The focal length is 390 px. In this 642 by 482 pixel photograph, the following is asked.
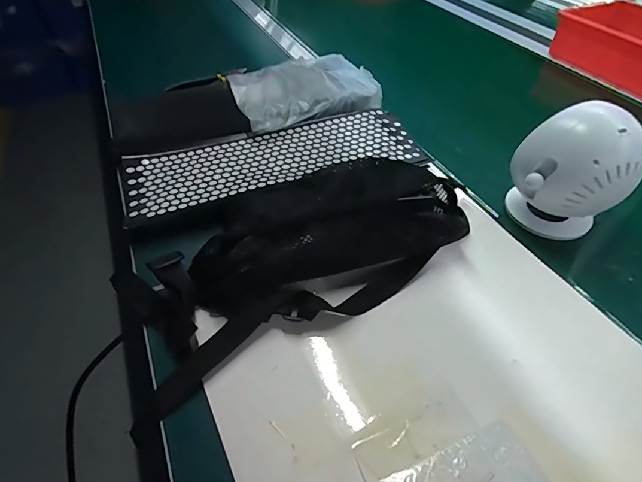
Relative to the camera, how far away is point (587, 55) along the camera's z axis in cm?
70.8

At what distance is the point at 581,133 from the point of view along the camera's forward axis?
362 millimetres

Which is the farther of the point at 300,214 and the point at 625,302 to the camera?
the point at 625,302

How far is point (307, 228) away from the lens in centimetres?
36.7

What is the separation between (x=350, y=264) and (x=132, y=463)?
33.6cm

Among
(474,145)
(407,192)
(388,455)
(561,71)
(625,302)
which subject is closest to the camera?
(388,455)

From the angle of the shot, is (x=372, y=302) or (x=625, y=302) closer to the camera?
(x=372, y=302)

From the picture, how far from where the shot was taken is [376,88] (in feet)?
1.881

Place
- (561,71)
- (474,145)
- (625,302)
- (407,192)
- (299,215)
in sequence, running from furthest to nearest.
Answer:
(474,145), (625,302), (561,71), (407,192), (299,215)

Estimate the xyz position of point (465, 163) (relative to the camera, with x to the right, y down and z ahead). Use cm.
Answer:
(56.4, -30.2, 153.1)

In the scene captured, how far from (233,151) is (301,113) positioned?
0.357 feet

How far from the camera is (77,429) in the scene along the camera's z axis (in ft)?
1.240

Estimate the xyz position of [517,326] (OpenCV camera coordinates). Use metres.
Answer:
(0.187, 0.082, 0.374)

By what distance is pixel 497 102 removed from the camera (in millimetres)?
1422

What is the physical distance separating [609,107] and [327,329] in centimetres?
33.5

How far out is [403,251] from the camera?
0.391 m

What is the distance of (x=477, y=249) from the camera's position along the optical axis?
0.419m

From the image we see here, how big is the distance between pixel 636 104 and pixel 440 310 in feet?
1.855

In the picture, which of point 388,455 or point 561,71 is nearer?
point 388,455

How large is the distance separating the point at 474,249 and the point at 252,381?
0.867 ft

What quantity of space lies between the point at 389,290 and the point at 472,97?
50.68 inches

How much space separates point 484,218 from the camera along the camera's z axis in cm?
44.6

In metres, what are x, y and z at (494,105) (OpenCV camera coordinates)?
(0.640, -0.502, 1.443)
